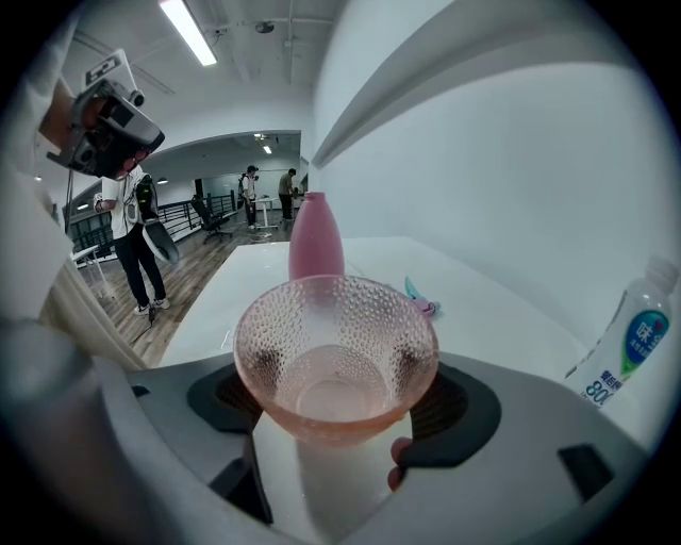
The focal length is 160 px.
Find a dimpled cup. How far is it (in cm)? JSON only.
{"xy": [336, 357], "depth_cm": 9.8}
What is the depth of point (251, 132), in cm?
219.7
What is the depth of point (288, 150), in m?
4.313
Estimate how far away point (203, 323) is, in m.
0.176
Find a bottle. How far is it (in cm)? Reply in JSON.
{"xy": [315, 252], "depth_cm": 20.0}
